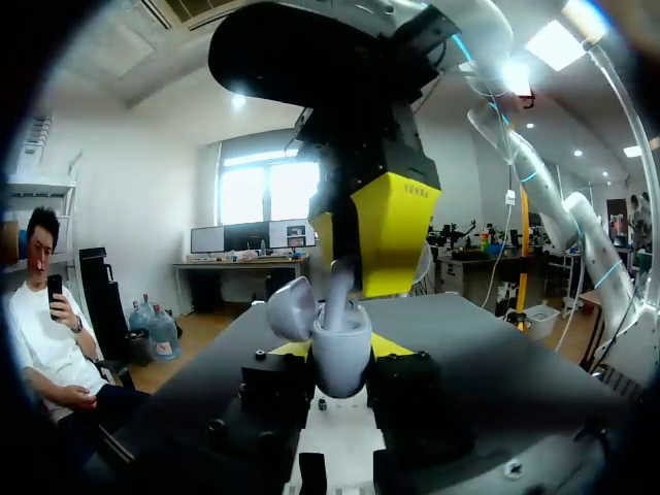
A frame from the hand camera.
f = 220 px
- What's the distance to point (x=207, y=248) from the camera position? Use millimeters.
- 2507 millimeters
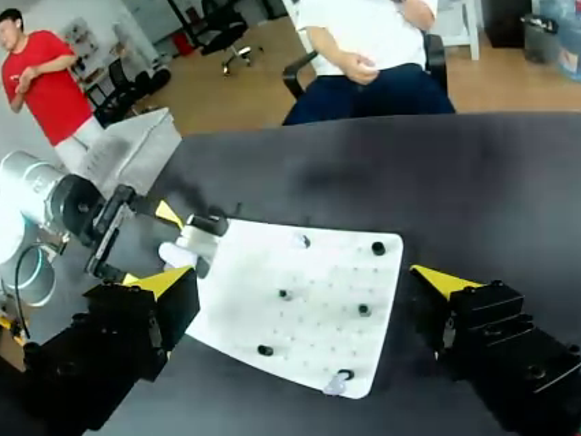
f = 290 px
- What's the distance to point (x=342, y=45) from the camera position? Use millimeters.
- 838 millimeters
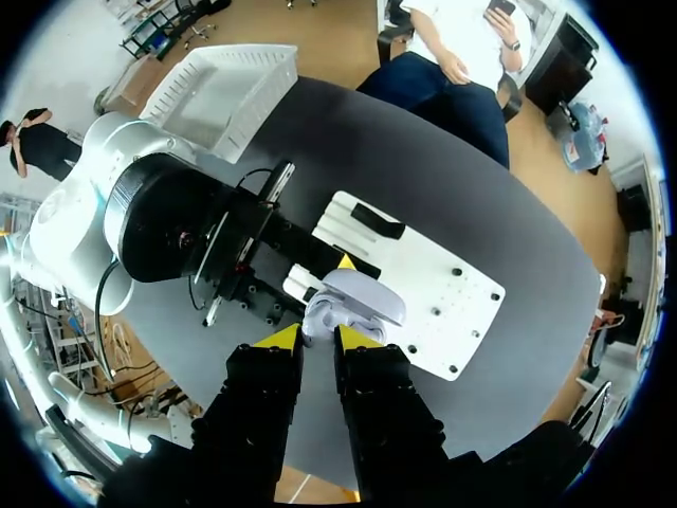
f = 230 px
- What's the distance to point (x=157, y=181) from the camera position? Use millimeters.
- 74 millimeters
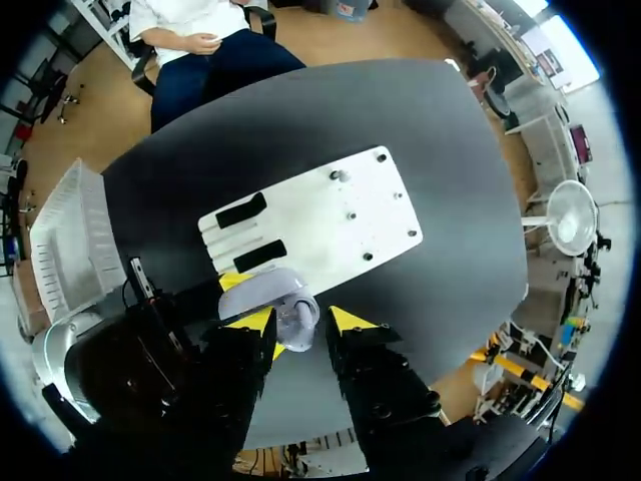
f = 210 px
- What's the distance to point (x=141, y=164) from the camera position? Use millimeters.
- 263 millimeters
